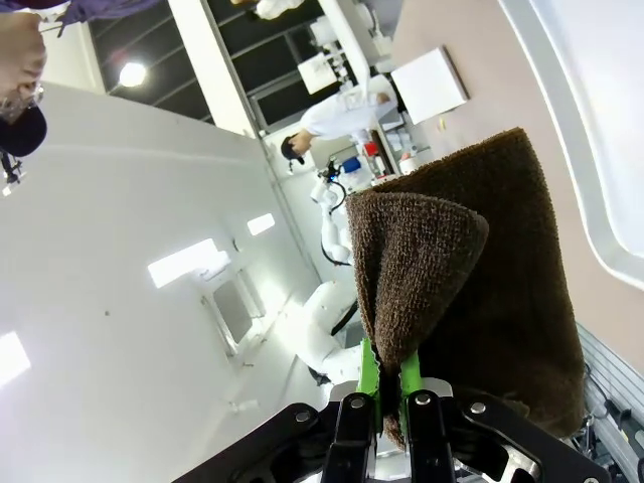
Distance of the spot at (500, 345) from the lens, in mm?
about 137 millimeters
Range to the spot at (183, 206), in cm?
about 315.0 centimeters
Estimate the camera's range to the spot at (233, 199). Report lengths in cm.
about 433.3 centimeters
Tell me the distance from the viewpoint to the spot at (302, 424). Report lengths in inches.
about 3.6 inches
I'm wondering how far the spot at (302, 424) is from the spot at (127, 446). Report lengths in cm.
about 203.7 centimeters
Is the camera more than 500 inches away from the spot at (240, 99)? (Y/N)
N
